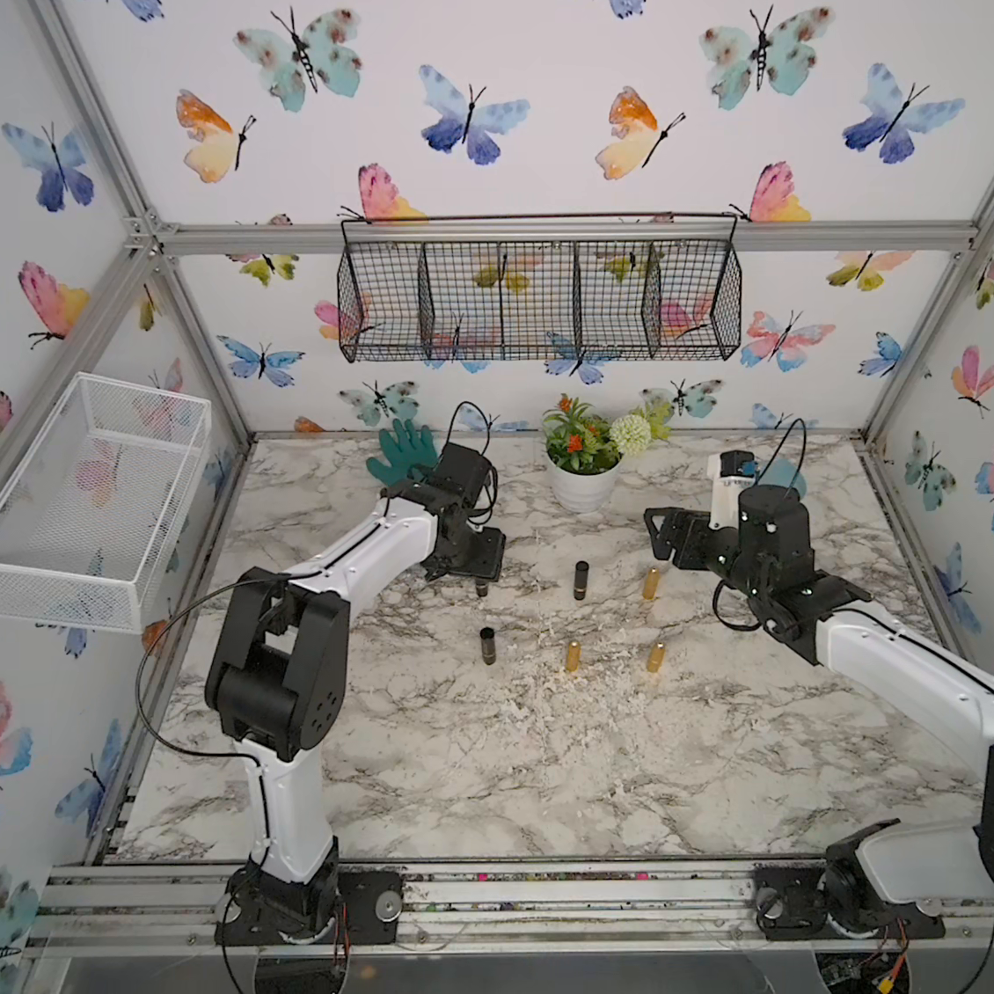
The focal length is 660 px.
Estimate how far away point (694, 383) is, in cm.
120.1
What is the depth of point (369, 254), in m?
0.956
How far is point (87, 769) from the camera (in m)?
0.853
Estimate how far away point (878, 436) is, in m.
1.244
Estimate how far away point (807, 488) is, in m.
1.143
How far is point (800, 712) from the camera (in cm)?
90.4
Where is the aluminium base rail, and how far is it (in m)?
(84, 906), 0.763 m
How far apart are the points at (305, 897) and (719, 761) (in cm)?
51.9
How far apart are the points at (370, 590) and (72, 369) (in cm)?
46.7
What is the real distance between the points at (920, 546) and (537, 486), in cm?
66.5
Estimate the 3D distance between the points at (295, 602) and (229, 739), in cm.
12.7
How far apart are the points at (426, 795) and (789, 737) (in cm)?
48.2
